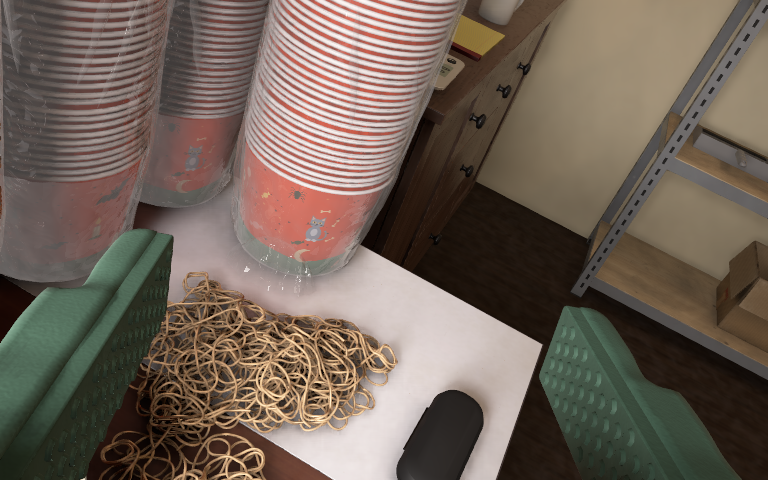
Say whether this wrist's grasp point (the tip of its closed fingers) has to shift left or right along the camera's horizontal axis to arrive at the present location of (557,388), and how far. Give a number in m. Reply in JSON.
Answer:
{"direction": "right", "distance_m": 0.041}

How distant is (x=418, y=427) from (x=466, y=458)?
5.3 centimetres

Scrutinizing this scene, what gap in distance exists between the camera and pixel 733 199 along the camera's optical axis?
1926 millimetres

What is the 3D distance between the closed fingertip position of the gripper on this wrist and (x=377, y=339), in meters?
0.61

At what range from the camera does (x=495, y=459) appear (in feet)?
2.23

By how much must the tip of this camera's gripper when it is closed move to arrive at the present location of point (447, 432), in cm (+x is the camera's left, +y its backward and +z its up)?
(-6.4, -49.4, -16.7)

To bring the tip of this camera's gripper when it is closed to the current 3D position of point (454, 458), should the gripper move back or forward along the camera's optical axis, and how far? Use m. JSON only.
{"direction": "forward", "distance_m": 0.473}

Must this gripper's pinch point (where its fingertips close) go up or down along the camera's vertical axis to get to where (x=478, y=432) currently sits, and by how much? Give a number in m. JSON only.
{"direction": "down", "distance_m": 0.173}

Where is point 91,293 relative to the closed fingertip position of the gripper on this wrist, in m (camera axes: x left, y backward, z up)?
(0.045, 0.038, 0.007)

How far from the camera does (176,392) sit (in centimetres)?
61.2

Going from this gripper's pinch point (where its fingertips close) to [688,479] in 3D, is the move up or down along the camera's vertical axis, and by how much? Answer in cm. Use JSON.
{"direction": "down", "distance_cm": 2.1}

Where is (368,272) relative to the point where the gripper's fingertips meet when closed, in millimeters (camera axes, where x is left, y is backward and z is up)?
(15, -694, -25)

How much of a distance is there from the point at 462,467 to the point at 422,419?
6.1 centimetres

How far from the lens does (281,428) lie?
629 millimetres

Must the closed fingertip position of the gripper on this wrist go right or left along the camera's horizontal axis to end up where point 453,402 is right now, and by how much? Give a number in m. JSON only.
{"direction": "right", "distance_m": 0.073}

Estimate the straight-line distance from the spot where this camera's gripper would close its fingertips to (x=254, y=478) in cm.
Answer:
45.5

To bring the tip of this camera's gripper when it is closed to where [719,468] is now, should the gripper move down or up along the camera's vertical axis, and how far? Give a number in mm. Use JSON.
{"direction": "down", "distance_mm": 21}

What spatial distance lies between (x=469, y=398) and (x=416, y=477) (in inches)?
4.67

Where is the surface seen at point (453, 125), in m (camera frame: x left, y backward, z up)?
(-0.139, -1.359, 0.228)

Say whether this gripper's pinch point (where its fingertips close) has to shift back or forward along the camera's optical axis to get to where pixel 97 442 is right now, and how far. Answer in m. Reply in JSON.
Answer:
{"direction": "back", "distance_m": 0.045}
